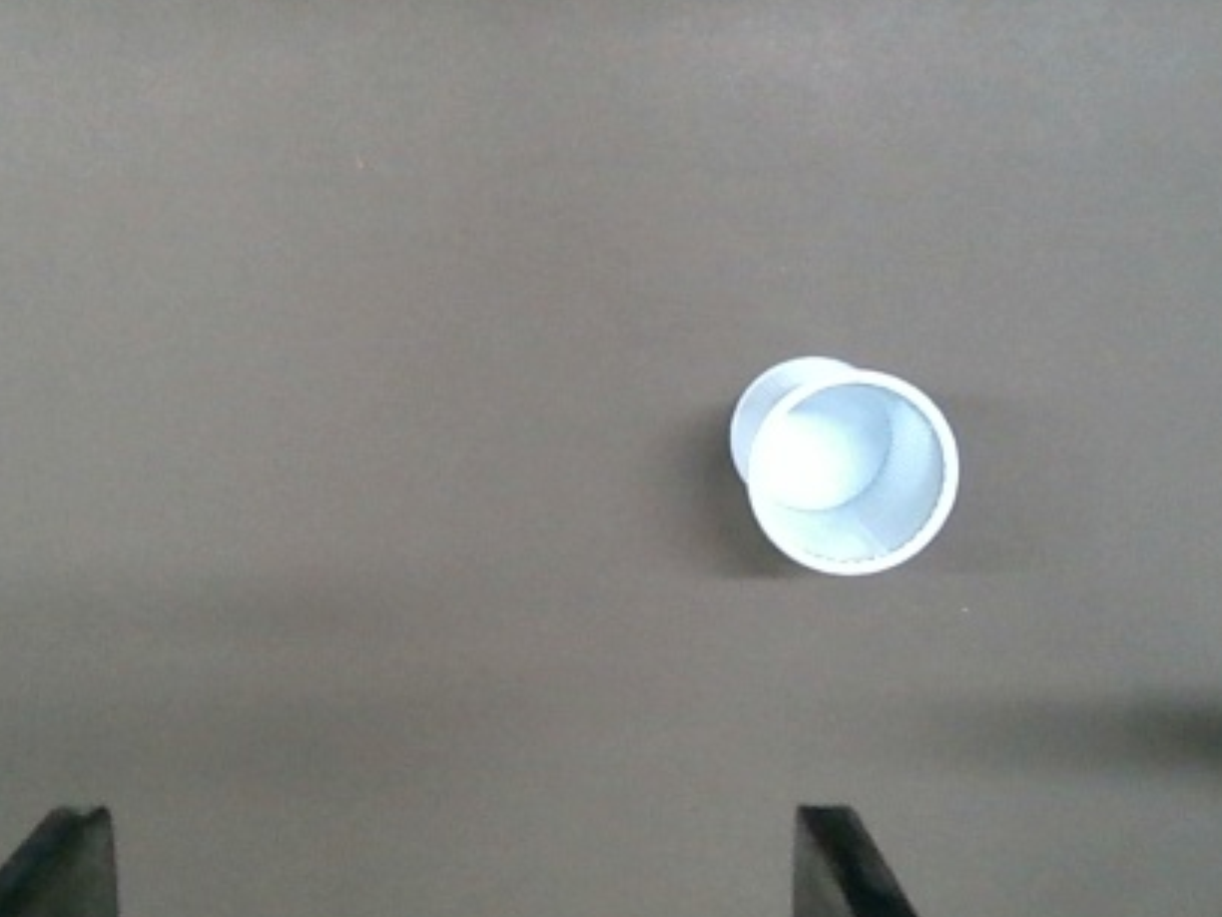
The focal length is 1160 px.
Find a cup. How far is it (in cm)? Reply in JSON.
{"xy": [843, 451], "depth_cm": 59.1}
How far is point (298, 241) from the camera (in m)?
0.601
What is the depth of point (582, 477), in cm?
61.2
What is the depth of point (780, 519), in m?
0.548
